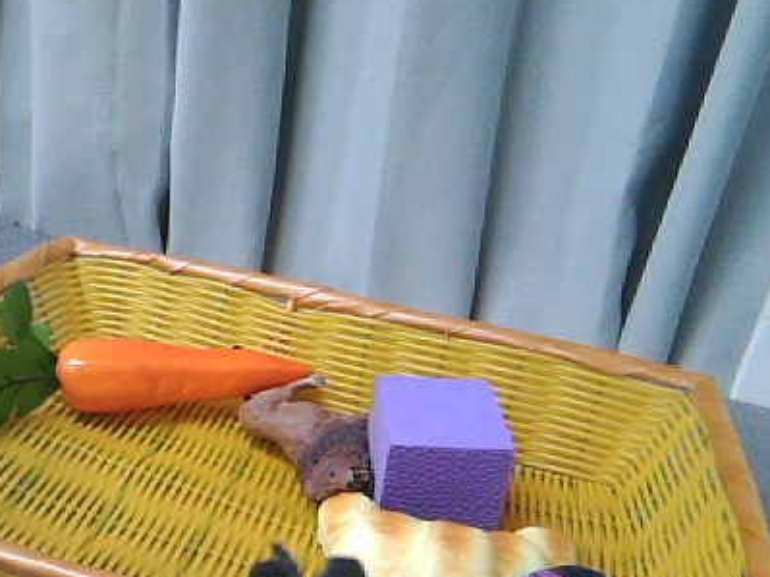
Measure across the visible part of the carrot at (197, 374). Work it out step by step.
Actual span ≈ 13.4 cm
Opposite edges: (58, 374), (307, 374)
Apparent span = 307 - 58 = 249 px
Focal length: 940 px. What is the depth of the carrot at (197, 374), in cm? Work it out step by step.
Depth = focal length * actual span / apparent span = 940 * 13.4 / 249 = 50.6 cm
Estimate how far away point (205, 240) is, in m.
0.71
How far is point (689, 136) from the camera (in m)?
0.62
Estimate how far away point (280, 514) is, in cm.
46.0
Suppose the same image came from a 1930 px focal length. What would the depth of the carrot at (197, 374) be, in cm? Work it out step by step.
Depth = focal length * actual span / apparent span = 1930 * 13.4 / 249 = 103.9 cm
